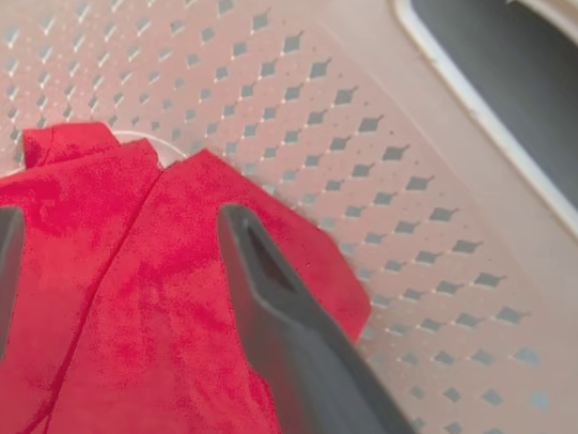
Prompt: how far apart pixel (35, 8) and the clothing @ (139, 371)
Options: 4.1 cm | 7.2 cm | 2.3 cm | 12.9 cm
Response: 12.9 cm

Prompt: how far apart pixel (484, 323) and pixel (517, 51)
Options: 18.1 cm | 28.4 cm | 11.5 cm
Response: 28.4 cm

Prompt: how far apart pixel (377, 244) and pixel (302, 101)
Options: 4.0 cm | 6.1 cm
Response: 6.1 cm

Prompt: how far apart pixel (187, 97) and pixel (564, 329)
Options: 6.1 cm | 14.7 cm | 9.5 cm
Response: 14.7 cm

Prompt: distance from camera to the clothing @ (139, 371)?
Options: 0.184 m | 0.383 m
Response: 0.184 m

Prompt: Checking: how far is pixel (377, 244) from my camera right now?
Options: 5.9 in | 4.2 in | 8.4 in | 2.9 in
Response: 8.4 in

